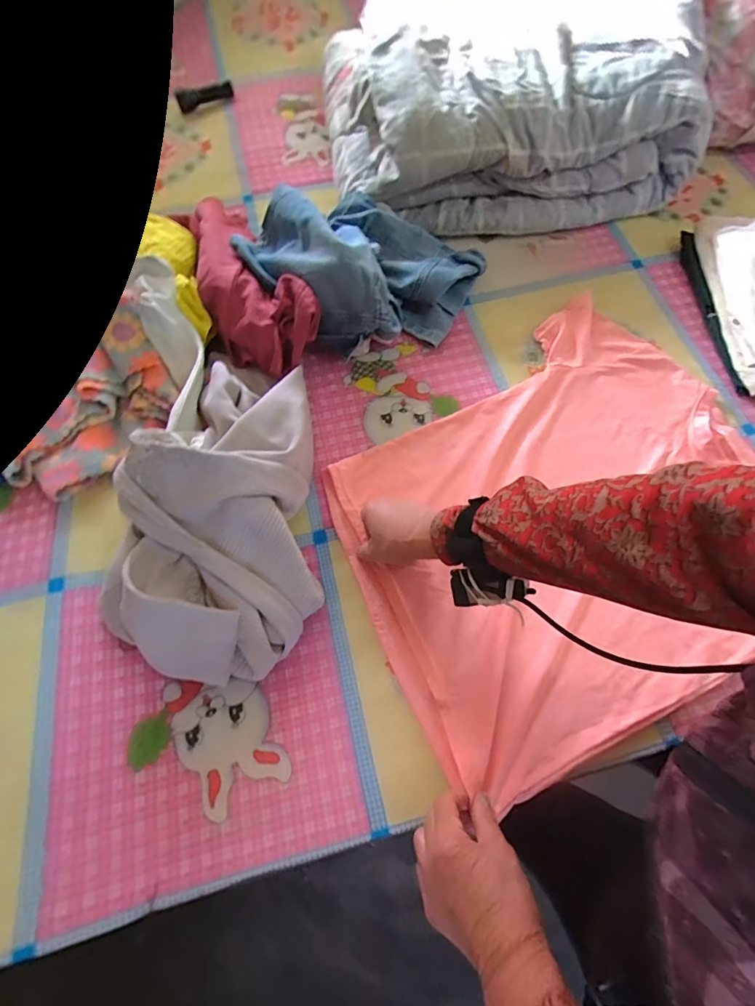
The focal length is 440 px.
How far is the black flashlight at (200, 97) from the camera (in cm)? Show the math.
Edge pixels: (177, 102), (234, 91)
True span: about 11.7 cm
Apparent span = sqrt((234 - 177)^2 + (102 - 91)^2) = 58 px
Depth = focal length * true span / apparent span = 440 * 11.7 / 58 = 88.8 cm
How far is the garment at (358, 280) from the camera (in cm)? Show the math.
Edge pixels: (233, 236), (445, 338)
True span: about 35.6 cm
Apparent span = sqrt((445 - 233)^2 + (338 - 236)^2) = 235 px
Depth = focal length * true span / apparent span = 440 * 35.6 / 235 = 66.7 cm
